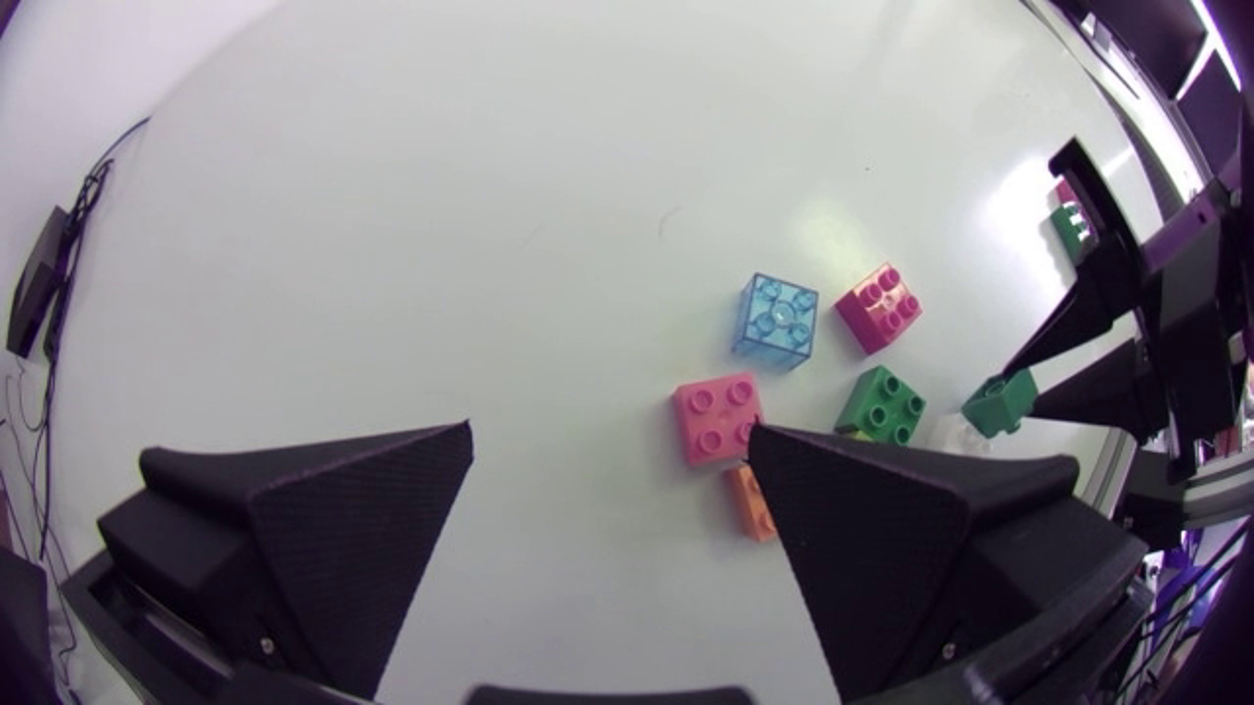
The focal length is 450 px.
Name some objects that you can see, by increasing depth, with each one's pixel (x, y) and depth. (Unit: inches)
orange toy block: [757, 519], 5.9 in
clear toy block: [953, 433], 6.3 in
pink toy block: [716, 418], 6.4 in
translucent blue toy block: [776, 320], 6.9 in
pink toy block: [876, 310], 6.9 in

